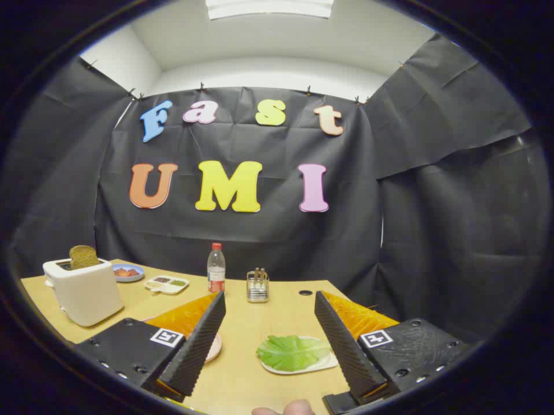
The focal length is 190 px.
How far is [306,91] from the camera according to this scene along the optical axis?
3.603ft

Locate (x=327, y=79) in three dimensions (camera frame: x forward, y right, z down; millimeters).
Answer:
(1176, 432, -1279)

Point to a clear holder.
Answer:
(257, 286)

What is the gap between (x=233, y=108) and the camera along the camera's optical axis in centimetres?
103.2

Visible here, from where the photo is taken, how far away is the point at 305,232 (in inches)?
39.58

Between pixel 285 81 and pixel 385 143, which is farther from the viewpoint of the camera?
pixel 285 81

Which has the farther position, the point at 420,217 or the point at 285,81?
the point at 285,81

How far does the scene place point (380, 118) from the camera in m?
0.944

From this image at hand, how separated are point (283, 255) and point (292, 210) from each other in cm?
28.6

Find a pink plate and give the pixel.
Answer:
(214, 347)

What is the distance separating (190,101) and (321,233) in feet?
4.442

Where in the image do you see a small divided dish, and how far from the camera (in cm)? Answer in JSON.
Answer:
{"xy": [167, 283], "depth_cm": 58.3}

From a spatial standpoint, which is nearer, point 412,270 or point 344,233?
point 412,270

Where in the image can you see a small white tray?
(324, 365)

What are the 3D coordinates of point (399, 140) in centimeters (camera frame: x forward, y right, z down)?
(80.6, 68.5, -43.3)

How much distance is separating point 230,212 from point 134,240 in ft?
2.078

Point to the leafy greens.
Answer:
[292, 351]

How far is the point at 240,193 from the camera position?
3.262 feet

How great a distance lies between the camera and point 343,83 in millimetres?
1179

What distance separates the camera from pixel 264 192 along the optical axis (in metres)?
1.009

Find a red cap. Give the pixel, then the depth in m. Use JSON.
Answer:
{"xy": [217, 246], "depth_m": 0.594}

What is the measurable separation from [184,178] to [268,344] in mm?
998

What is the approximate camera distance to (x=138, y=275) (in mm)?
576
